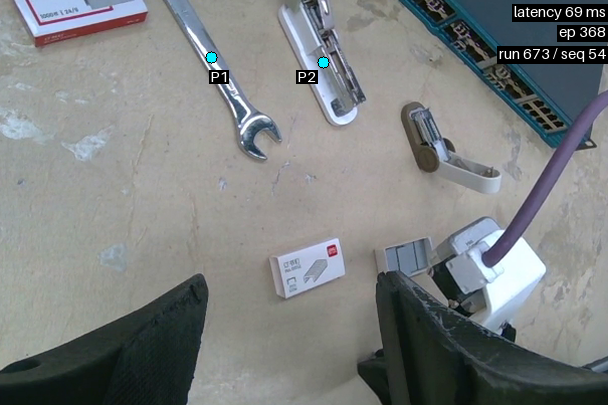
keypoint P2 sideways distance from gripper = 1 cm to the right
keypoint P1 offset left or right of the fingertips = 7 cm to the left
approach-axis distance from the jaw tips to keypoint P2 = 23 cm
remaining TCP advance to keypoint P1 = 20 cm
